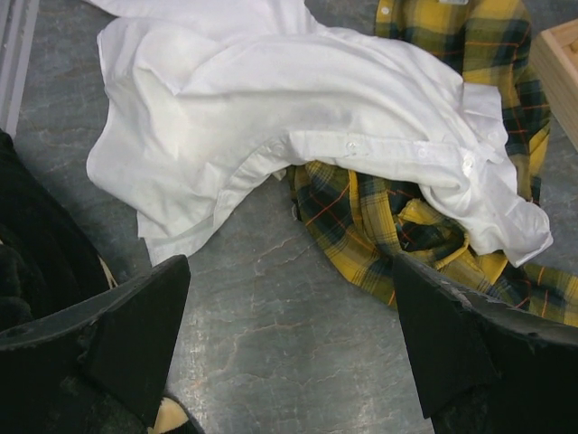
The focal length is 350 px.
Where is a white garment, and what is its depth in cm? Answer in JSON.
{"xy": [228, 94], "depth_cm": 39.4}
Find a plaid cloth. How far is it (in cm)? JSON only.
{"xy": [362, 217], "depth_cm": 38.9}
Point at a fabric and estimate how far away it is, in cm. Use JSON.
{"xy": [52, 268], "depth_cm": 29.4}
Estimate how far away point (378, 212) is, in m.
0.38
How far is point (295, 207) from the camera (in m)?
0.45
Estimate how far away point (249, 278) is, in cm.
42.1
